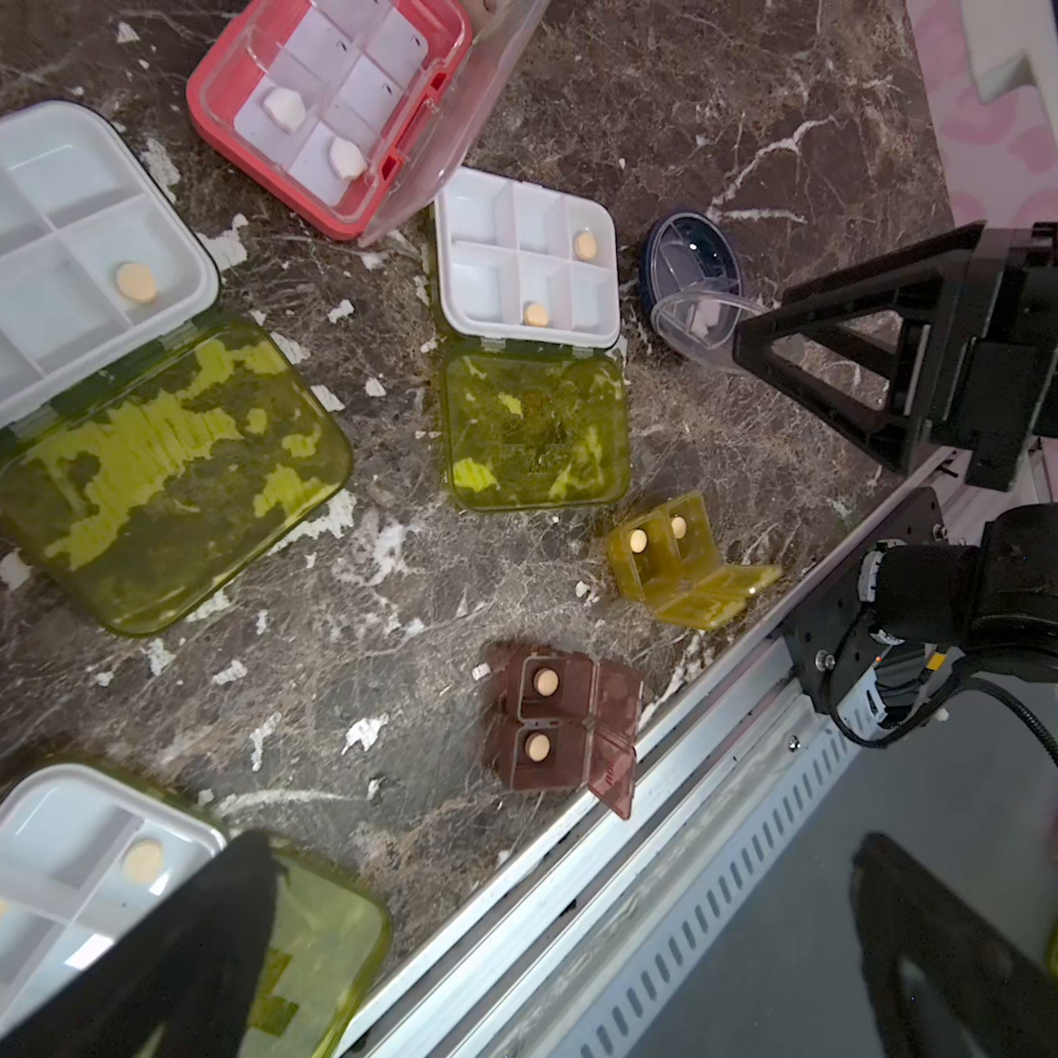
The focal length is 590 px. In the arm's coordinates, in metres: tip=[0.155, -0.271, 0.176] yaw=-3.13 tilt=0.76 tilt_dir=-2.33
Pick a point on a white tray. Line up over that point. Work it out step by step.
White tray: at (7, 218)
Spot straight below the gripper: (330, 683)
Gap right in the picture ≈ -0.096 m
Gap up in the picture ≈ 0.139 m
Picture right, in the arm's axes = (cos(yaw), sin(yaw)) = (cos(-3.13), sin(-3.13)) = (-1.000, -0.012)
Picture up, in the arm's axes = (-sin(yaw), cos(yaw)) = (0.012, -1.000)
Move = gap right × picture right + gap up × picture up = -0.096 × (-1.000, -0.012) + 0.139 × (0.012, -1.000) = (0.098, -0.138) m
Target = tip + move = (0.155, -0.271) + (0.098, -0.138) = (0.253, -0.409) m
Length of the move = √(0.098² + (-0.138)²) = 0.169 m
Lined up before moving (within 0.02 m)? 0.169 ≥ 0.02, so no
